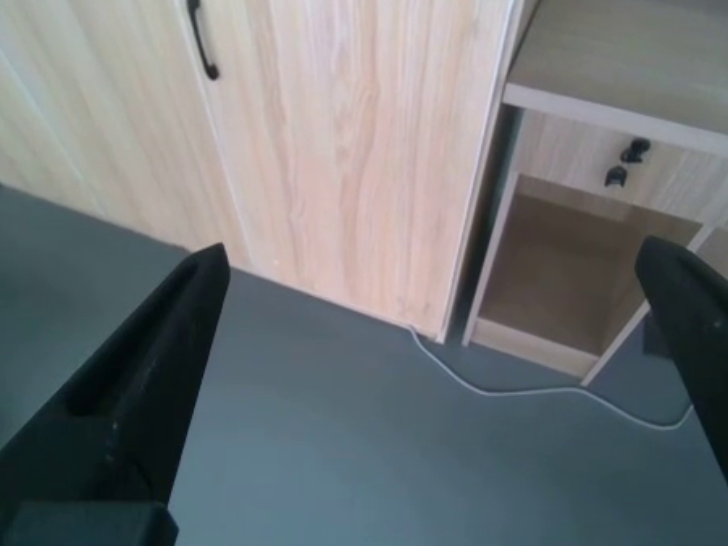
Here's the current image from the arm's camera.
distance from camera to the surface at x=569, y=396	1131 millimetres
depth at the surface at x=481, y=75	646 millimetres
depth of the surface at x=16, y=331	1168 millimetres
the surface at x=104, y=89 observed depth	920 millimetres
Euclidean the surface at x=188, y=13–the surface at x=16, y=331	818 millimetres
